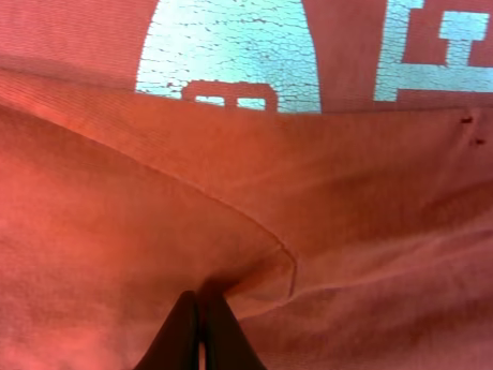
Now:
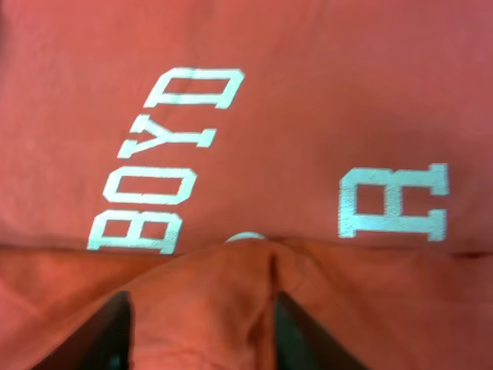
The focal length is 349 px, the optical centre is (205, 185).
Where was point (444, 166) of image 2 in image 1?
out of view
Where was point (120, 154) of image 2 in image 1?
out of view
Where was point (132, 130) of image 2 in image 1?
out of view
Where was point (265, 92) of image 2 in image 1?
out of view
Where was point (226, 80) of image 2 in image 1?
out of view
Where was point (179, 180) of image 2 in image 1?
out of view
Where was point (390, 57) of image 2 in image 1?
out of view
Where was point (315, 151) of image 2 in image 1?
out of view
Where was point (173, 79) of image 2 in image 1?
out of view
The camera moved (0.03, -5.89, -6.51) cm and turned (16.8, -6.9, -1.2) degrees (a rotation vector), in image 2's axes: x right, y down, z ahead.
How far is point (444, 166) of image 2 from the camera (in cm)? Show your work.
Same point in image 1: out of view, so can't triangulate
Depth by eye ≈ 16.8 cm
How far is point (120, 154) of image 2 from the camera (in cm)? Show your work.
Same point in image 1: out of view, so can't triangulate
Depth by eye ≈ 17.0 cm
